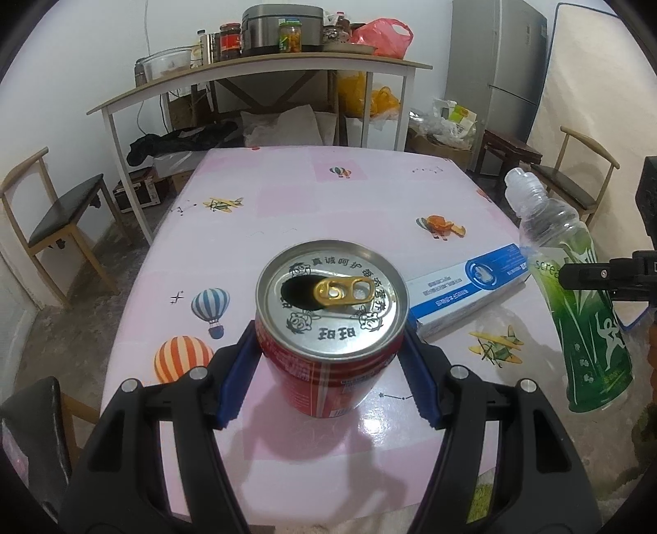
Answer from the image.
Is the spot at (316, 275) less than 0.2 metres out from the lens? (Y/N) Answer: Y
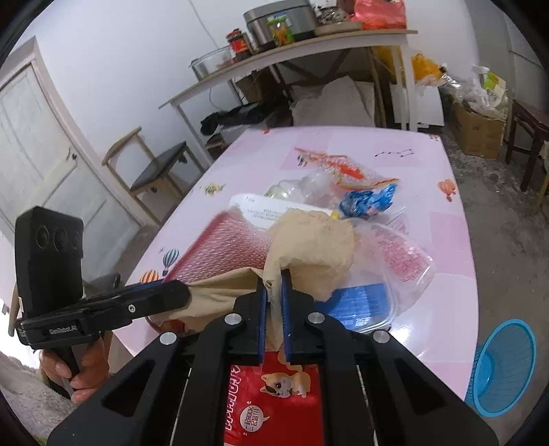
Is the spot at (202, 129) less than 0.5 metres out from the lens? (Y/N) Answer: N
